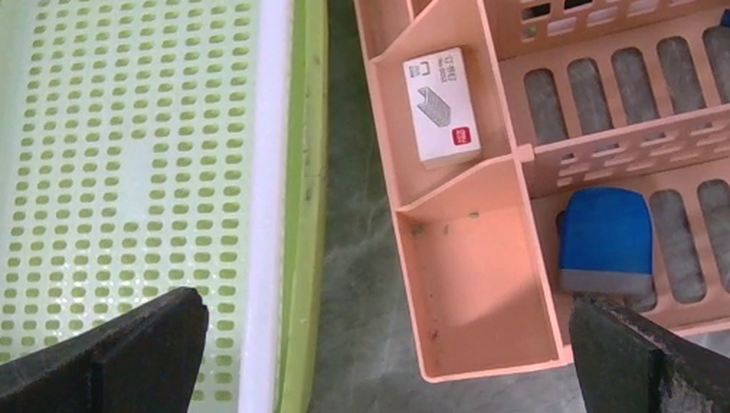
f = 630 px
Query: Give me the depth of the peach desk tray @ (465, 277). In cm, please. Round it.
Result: About 33 cm.
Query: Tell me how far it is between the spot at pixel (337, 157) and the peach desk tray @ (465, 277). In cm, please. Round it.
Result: About 10 cm.
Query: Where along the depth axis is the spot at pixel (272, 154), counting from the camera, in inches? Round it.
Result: About 10 in.
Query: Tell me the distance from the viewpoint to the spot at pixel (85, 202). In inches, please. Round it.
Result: About 15 in.
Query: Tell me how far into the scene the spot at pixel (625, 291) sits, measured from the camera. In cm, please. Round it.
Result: About 29 cm.
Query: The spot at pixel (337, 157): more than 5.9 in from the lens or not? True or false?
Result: True.
